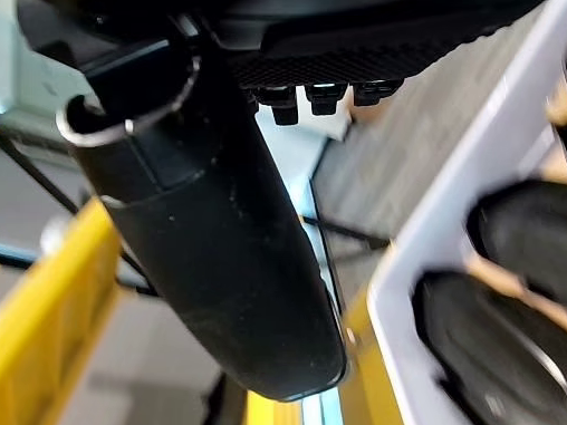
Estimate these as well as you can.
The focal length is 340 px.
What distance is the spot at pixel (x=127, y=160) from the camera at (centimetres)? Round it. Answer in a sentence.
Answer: Looking through the camera, the spot at pixel (x=127, y=160) is about 5 centimetres away.
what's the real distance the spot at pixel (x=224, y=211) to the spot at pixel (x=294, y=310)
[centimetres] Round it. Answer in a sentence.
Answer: The spot at pixel (x=224, y=211) and the spot at pixel (x=294, y=310) sit about 3 centimetres from each other.
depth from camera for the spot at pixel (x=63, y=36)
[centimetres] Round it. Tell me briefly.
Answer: The depth of the spot at pixel (x=63, y=36) is 5 centimetres.
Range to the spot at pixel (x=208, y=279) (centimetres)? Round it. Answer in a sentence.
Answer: The range from the camera to the spot at pixel (x=208, y=279) is 7 centimetres.
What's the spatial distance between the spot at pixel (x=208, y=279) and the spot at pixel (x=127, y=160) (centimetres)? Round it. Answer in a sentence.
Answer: A string stretched from the spot at pixel (x=208, y=279) to the spot at pixel (x=127, y=160) would measure 3 centimetres.
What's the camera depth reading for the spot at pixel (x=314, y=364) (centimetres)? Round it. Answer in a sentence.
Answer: The distance between the lens and the spot at pixel (x=314, y=364) is 9 centimetres.
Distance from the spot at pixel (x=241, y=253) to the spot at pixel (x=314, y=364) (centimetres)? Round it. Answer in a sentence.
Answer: Going straight from the spot at pixel (x=314, y=364) to the spot at pixel (x=241, y=253) covers 4 centimetres.
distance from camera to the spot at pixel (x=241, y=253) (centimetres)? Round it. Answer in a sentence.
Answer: The range from the camera to the spot at pixel (x=241, y=253) is 7 centimetres.
